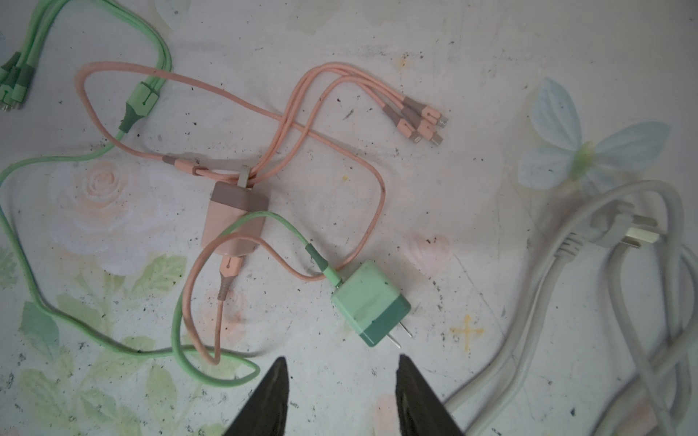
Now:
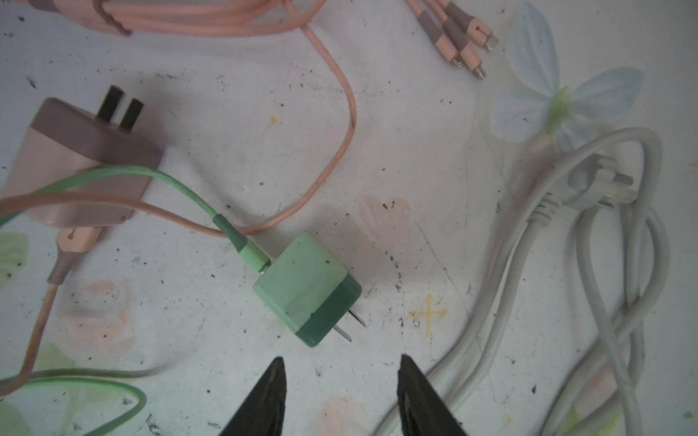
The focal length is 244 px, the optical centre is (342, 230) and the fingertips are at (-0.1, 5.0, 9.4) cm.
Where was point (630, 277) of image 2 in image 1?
[670, 310]
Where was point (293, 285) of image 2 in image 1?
[360, 298]
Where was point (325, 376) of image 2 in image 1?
[379, 375]
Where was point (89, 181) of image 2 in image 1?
[241, 224]
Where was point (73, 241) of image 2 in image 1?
[229, 269]
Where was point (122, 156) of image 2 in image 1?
[254, 208]
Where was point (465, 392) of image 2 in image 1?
[500, 404]
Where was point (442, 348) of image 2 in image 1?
[480, 363]
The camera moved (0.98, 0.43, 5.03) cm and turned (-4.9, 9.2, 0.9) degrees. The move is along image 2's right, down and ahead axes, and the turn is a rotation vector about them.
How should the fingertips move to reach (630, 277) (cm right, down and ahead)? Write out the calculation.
Match in image 1: (670, 310)
Lens distortion: small
Without the rotation = (670, 310) rotated by (4.9, -9.2, -0.9) degrees = (575, 272)
Shift in x = 575 − 630 = -55 px
Pixels from centre = 575 − 342 = 233 px
Depth = (focal length × move right − pixels from centre × move ahead) / shift = (244 × 0.98 − 233 × 5.03) / (-55) = (239.12 − 1171.99) / (-55) = -932.87 / (-55) = 17.0 cm
Right of the camera ≈ 20.1 cm
Down from the camera ≈ 2.9 cm
From the fingertips = (right, down, depth) − fingertips = (20.1, 2.9, 17.0) − (-0.1, 5.0, 9.4) = (20.2, -2.1, 7.6) cm
Would closing now pinch that exact spot? no
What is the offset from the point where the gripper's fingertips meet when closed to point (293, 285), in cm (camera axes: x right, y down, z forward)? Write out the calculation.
Match in image 1: (360, 298)
Lens distortion: small
Without the rotation = (360, 298) rotated by (4.9, -9.2, -0.9) degrees = (322, 276)
Shift in x = 322 − 293 = 29 px
Pixels from centre = 322 − 342 = -20 px
Depth = (focal length × move right − pixels from centre × move ahead) / shift = (244 × 0.98 − (-20) × 5.03) / 29 = (239.12 − (-100.6)) / 29 = 339.72 / 29 = 11.7 cm
Right of the camera = (x − centre x) × depth / focal length = (293 − 342) × 11.7 / 244 = -2.3 cm
Down from the camera = (y − centre y) × depth / focal length = (285 − 230) × 11.7 / 244 = 2.6 cm
From the fingertips = (right, down, depth) − fingertips = (-2.3, 2.6, 11.7) − (-0.1, 5.0, 9.4) = (-2.2, -2.4, 2.3) cm
Would closing now pinch that exact spot? no
